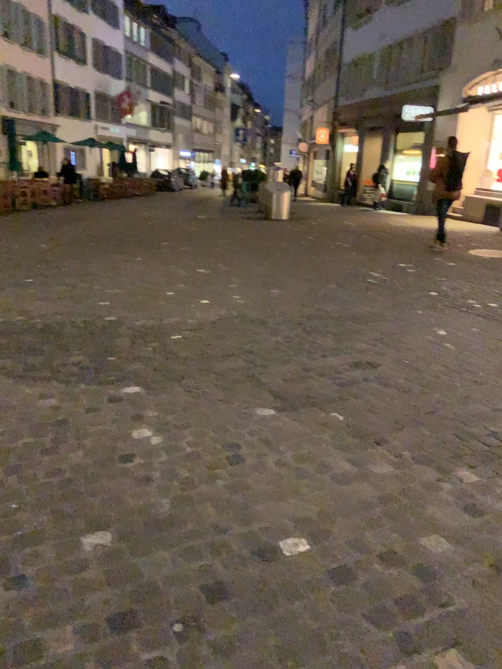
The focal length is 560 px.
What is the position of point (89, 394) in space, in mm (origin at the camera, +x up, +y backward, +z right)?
(-381, -3137, -910)

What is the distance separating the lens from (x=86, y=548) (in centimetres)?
189

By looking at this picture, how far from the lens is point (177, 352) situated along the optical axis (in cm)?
382

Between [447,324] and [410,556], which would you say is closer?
[410,556]

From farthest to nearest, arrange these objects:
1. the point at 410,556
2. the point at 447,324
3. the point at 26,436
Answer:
the point at 447,324 > the point at 26,436 > the point at 410,556

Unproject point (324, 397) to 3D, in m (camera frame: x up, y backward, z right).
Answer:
(-0.39, -3.12, 0.42)

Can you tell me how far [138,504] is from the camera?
7.01ft

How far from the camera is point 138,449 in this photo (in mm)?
2541

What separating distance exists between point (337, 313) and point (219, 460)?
2602 millimetres

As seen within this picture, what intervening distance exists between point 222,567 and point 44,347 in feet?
8.52

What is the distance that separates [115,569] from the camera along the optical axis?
5.91ft

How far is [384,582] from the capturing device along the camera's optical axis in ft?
5.76

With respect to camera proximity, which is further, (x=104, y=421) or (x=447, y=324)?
(x=447, y=324)

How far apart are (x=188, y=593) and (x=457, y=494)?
1.17 metres

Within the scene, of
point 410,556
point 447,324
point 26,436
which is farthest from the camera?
point 447,324

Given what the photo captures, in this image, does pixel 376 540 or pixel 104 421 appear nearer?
pixel 376 540

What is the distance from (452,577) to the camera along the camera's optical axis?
1786 mm

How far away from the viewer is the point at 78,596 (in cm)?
170

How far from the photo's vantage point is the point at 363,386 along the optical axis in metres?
3.27

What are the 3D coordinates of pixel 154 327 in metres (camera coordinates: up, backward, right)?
(0.00, -4.40, -0.76)

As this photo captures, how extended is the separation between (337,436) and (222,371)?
104cm

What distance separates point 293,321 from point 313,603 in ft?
9.92

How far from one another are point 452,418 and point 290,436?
890 mm
